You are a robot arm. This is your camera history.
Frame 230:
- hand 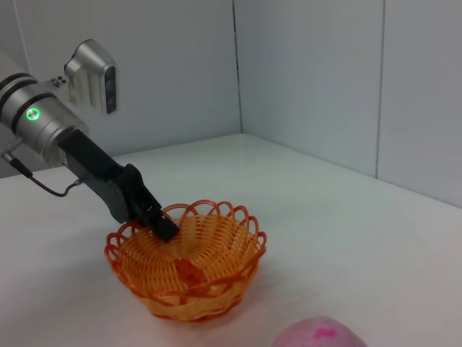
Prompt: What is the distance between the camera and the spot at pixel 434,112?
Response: 0.536 m.

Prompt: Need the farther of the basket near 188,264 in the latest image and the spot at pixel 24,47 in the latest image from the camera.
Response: The spot at pixel 24,47 in the latest image.

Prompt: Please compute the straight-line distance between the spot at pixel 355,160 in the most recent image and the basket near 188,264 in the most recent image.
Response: 0.369 m.

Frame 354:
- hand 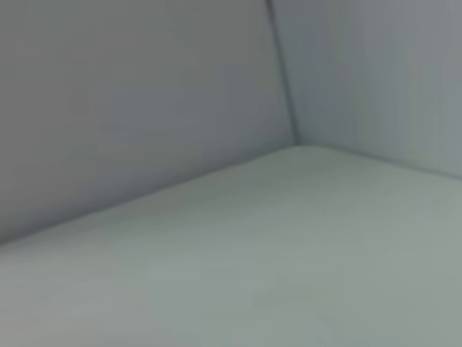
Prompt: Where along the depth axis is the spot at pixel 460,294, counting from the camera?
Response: 0.553 m.

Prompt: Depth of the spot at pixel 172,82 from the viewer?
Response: 0.918 m.

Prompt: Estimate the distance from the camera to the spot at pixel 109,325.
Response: 0.630 m.

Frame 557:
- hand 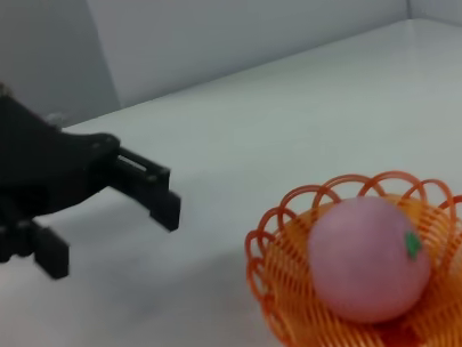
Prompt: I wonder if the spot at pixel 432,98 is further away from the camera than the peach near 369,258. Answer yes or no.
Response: Yes.

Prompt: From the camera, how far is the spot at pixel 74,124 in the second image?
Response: 0.887 m.

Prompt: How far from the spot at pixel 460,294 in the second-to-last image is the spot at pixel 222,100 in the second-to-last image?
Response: 0.436 m.

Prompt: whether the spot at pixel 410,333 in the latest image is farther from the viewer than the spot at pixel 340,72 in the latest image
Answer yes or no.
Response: No.

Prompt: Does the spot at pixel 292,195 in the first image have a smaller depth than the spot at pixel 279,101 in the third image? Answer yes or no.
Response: Yes.

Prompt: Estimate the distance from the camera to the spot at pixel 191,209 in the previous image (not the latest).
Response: 0.846 m.

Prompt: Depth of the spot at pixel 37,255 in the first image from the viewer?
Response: 0.482 m.

